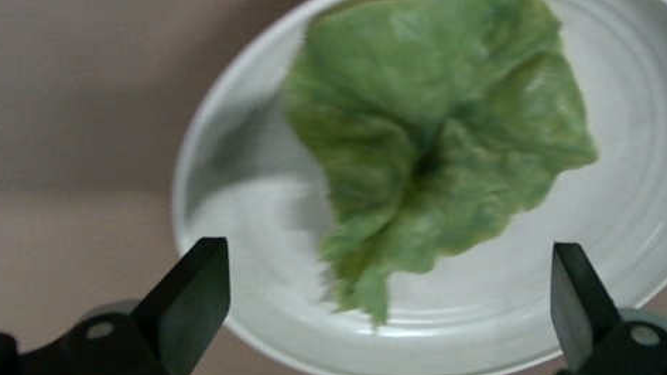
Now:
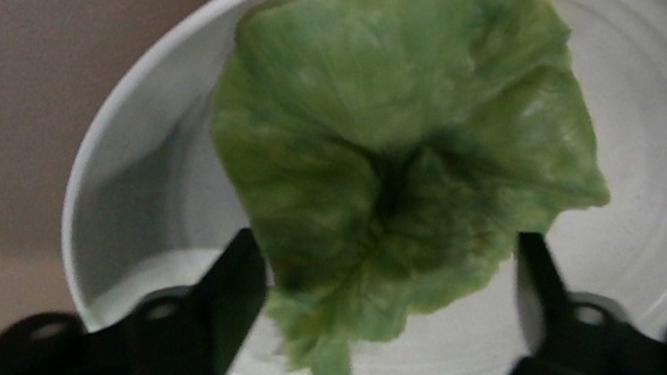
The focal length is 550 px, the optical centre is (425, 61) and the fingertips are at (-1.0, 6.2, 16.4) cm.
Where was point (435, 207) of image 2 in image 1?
[459, 168]
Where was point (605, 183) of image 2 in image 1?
[594, 143]
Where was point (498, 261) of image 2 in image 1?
[510, 214]
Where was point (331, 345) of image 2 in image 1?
[376, 275]
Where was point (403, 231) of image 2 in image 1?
[433, 186]
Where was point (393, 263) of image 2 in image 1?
[426, 212]
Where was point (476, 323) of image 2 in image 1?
[494, 270]
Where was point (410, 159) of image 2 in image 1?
[438, 128]
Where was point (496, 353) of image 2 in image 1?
[511, 297]
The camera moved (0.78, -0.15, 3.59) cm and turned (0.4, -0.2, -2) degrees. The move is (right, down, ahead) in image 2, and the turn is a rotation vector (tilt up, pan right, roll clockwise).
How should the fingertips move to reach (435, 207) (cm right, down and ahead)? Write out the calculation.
Same point in image 1: (459, 168)
Lens distortion: small
With the camera's turn undone = (459, 168) rotated by (-0.4, 0.2, 2) degrees = (457, 173)
Parallax in y = 173 - 207 = -34 px
Pixels from centre = 173 - 61 = 112 px
Depth = (focal length * move down - pixels from centre * move ahead) / parallax = (550 * (-0.15) - 112 * 3.59) / (-34) = (-82.5 - 402.08) / (-34) = -484.58 / (-34) = 14.3 cm
Right of the camera = (x - centre x) * depth / focal length = (435 - 425) * 14.3 / 550 = 0.3 cm
Down from the camera = (y - centre y) * depth / focal length = (207 - 61) * 14.3 / 550 = 3.8 cm
From the fingertips = (right, down, depth) - fingertips = (0.3, 3.8, 14.3) - (-1.0, 6.2, 16.4) = (1.3, -2.4, -2.1) cm
Would the fingertips close on that exact spot? no
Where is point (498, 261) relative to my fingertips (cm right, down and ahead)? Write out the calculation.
Same point in image 1: (510, 214)
Lens distortion: small
With the camera's turn undone = (510, 214) rotated by (-0.4, 0.2, 2) degrees = (507, 221)
Parallax in y = 221 - 261 = -40 px
Pixels from centre = 221 - 61 = 160 px
Depth = (focal length * move down - pixels from centre * move ahead) / parallax = (550 * (-0.15) - 160 * 3.59) / (-40) = (-82.5 - 574.4) / (-40) = -656.9 / (-40) = 16.4 cm
Right of the camera = (x - centre x) * depth / focal length = (498 - 425) * 16.4 / 550 = 2.2 cm
Down from the camera = (y - centre y) * depth / focal length = (261 - 61) * 16.4 / 550 = 6.0 cm
From the fingertips = (right, down, depth) - fingertips = (2.2, 6.0, 16.4) - (-1.0, 6.2, 16.4) = (3.2, -0.2, 0.0) cm
Would the fingertips close on that exact spot? maybe
